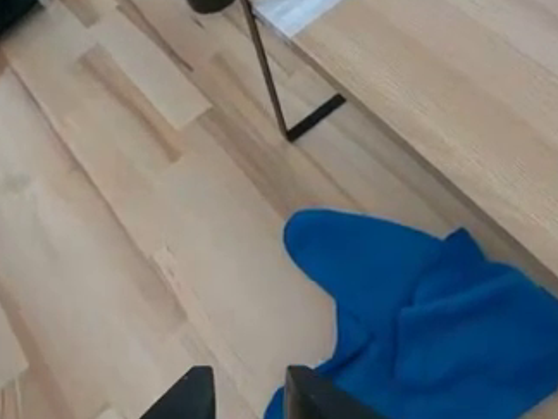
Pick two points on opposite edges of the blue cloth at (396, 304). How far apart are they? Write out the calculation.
Physical span ~ 21.0 cm
Edges: (287, 227), (537, 404)
Span in pixels = sqrt((537 - 287)**2 + (404 - 227)**2) = 306 px
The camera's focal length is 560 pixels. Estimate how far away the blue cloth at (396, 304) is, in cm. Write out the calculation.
Distance = focal length * physical span / span in pixels = 560 * 21.0 / 306 = 38.4 cm
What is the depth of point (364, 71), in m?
0.309
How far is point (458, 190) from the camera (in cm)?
26.9
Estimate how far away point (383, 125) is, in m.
0.298
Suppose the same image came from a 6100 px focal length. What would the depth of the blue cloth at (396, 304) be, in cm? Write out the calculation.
Distance = focal length * physical span / span in pixels = 6100 * 21.0 / 306 = 418.6 cm
